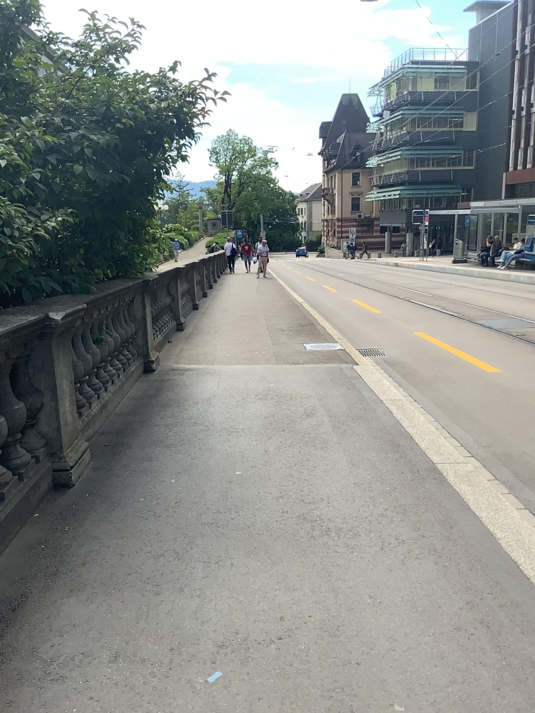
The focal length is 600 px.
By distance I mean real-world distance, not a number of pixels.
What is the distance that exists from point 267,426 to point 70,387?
1612 millimetres

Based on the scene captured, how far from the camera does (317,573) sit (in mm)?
2646

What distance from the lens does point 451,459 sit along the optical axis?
4.09 m

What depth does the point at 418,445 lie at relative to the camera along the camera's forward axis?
432 cm

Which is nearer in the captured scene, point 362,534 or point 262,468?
point 362,534

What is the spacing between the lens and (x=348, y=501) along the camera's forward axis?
3.38 metres

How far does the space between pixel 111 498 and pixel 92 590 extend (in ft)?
2.97

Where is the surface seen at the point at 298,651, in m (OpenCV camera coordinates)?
(0.11, 1.09, 2.13)

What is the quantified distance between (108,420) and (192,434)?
0.78 metres

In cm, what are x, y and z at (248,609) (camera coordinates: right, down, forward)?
(-7, 104, 238)

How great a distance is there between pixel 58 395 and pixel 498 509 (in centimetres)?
257

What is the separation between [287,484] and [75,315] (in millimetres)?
1639

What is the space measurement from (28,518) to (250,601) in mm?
1309

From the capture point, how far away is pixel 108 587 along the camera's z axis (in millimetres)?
2504

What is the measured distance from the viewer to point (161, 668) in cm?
203

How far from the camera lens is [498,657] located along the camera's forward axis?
2.12 m

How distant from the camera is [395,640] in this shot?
220 centimetres

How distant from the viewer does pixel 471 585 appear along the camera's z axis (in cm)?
258

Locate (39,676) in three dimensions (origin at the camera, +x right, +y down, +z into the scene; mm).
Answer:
(-764, 1103, 2000)
